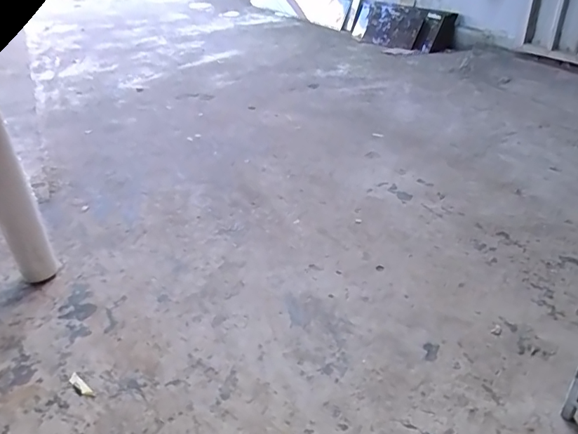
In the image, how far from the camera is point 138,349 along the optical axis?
1179mm

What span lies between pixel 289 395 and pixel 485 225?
91.4 cm

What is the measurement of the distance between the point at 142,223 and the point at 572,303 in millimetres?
1341

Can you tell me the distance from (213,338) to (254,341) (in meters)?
0.106

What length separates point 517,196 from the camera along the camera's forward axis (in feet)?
5.565

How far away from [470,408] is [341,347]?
12.30 inches

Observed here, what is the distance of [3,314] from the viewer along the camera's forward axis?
4.215 feet

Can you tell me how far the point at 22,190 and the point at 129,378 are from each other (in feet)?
1.949

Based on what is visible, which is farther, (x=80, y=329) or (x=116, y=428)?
(x=80, y=329)

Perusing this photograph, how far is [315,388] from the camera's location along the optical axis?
3.412 ft

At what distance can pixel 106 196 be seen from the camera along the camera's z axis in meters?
1.844

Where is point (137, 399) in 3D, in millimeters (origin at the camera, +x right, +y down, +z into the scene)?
(-333, 402, 1044)

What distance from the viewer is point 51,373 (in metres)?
1.117

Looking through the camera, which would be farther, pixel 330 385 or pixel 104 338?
pixel 104 338

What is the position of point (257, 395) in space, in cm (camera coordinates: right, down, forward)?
(-6.9, 39.1, 102.8)

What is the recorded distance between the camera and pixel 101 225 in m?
1.672

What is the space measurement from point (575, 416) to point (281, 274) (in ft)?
2.591

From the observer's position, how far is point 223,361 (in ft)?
3.665

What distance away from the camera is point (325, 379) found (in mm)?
1065

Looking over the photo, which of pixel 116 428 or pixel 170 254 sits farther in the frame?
pixel 170 254

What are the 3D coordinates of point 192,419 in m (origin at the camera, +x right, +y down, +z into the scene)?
(-0.202, 0.426, 0.992)

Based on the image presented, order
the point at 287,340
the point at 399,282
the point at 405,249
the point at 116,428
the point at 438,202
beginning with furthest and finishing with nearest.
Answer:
the point at 438,202
the point at 405,249
the point at 399,282
the point at 287,340
the point at 116,428

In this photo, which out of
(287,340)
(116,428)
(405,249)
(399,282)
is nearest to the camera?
(116,428)
